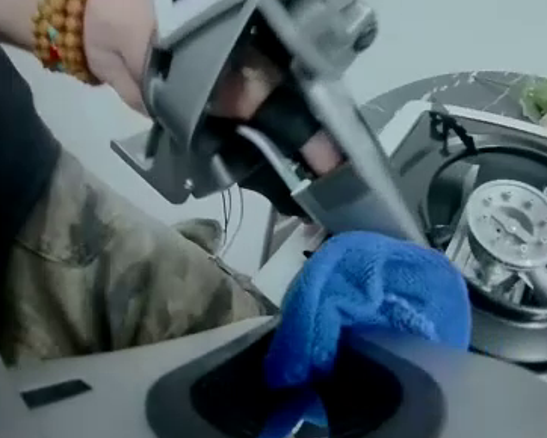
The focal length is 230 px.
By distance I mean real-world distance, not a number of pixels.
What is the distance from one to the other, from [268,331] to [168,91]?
0.105m

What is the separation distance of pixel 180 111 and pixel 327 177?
73 mm

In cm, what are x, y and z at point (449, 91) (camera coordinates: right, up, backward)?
(34.8, 25.8, -33.8)

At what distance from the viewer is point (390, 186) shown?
0.096 m

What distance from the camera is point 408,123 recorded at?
19.2cm

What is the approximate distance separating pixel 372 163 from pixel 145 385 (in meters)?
0.106

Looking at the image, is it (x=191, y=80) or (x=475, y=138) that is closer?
(x=191, y=80)

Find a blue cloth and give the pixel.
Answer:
[372,304]

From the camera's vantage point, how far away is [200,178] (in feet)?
0.425

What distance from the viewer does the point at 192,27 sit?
0.070 metres

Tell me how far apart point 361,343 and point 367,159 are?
72 mm

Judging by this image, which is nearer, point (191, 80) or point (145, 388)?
point (145, 388)

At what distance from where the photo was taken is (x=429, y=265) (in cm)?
6.3

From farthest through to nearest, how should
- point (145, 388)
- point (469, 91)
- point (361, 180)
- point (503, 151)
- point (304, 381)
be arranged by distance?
point (469, 91) → point (503, 151) → point (361, 180) → point (304, 381) → point (145, 388)

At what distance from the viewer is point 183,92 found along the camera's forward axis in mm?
89

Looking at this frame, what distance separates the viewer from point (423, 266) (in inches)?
2.52

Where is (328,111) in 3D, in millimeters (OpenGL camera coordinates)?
(21, 43, -83)

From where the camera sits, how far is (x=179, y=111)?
0.096 metres
